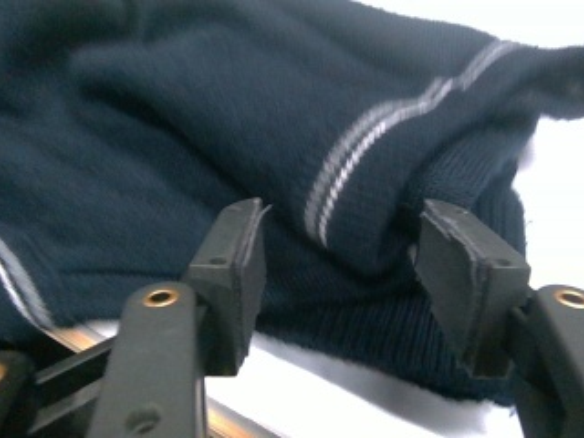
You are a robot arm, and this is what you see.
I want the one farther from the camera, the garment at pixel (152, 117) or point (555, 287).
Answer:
the garment at pixel (152, 117)
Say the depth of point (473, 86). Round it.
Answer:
approx. 4in
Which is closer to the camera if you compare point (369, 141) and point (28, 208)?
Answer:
point (369, 141)
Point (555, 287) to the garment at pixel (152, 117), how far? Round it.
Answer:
approx. 5in
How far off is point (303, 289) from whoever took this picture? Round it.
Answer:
approx. 5in
